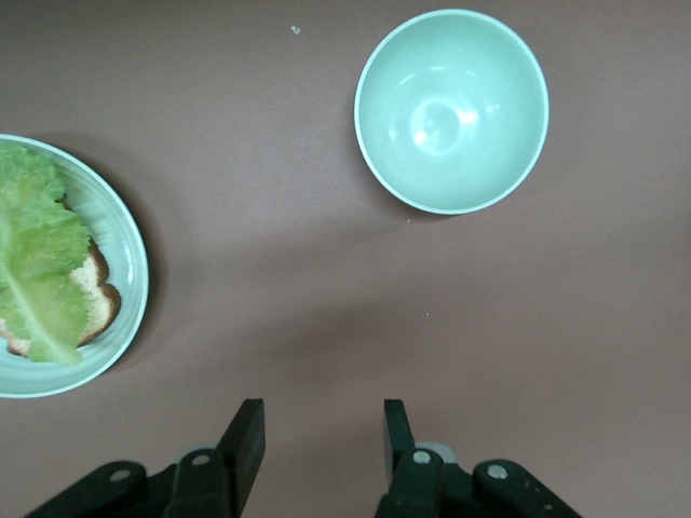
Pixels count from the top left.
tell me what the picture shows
a gripper is over a brownish-grey surface with an empty mint green bowl and a matching plate holding lettuce on bread.
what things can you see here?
there's an empty bowl, a plate with bread and lettuce on it, and two black gripper fingers.
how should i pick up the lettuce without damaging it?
pinch it gently with light force and lift slowly, since it can tear or bruise easily.
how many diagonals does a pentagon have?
a pentagon has five diagonals.
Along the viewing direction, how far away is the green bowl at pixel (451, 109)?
32.6 centimeters
